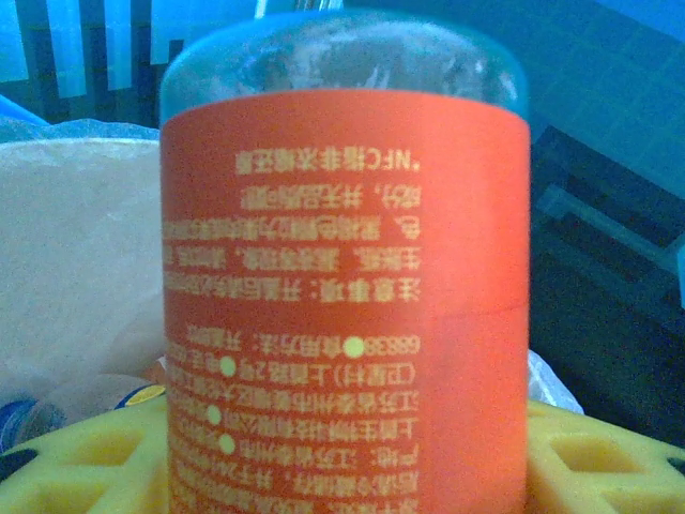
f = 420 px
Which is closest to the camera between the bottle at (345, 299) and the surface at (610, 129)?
The bottle at (345, 299)
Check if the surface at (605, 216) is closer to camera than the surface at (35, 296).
No
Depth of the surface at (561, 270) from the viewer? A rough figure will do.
~51 cm
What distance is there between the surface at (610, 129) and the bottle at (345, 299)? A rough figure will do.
~48 cm
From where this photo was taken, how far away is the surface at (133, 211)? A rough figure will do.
~20 cm
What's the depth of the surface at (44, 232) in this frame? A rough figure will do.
~18 cm
